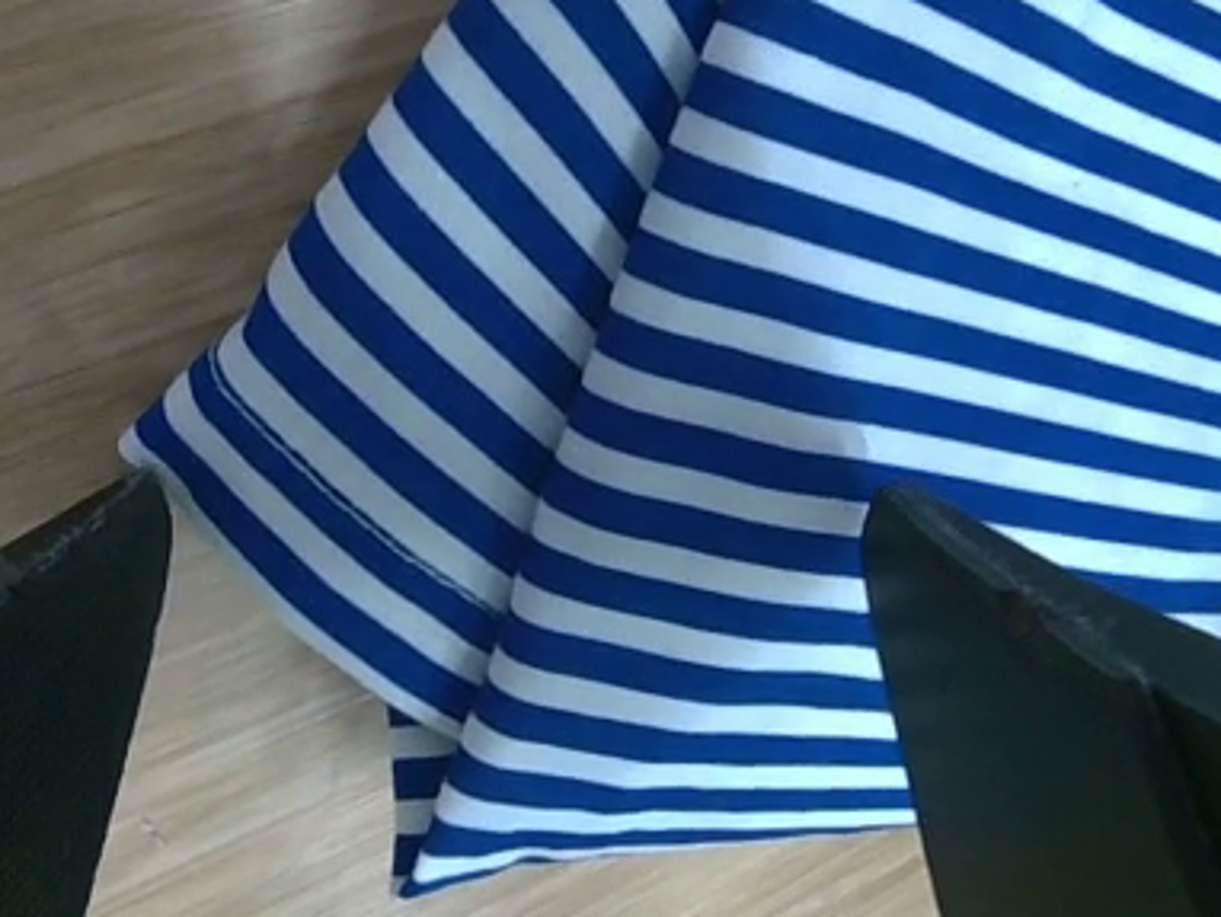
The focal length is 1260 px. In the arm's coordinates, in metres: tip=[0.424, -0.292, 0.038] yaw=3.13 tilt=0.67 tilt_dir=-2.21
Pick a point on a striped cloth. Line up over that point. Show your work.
Striped cloth: at (1014, 55)
Spot straight below the gripper: (524, 496)
Gap right in the image ≈ 0.058 m
Gap up in the image ≈ 0.050 m
Image right, in the arm's axes = (cos(yaw), sin(yaw)) = (cos(3.13), sin(3.13)) = (-1.000, 0.012)
Image up, in the arm's axes = (-sin(yaw), cos(yaw)) = (-0.012, -1.000)
Move = gap right × image right + gap up × image up = 0.058 × (-1.000, 0.012) + 0.050 × (-0.012, -1.000) = (-0.059, -0.049) m
Goal = tip + move = (0.424, -0.292) + (-0.059, -0.049) = (0.365, -0.341) m
Distance to move = √((-0.059)² + (-0.049)²) = 0.077 m
Lined up to begin with (within 0.02 m)? 0.077 ≥ 0.02, so no
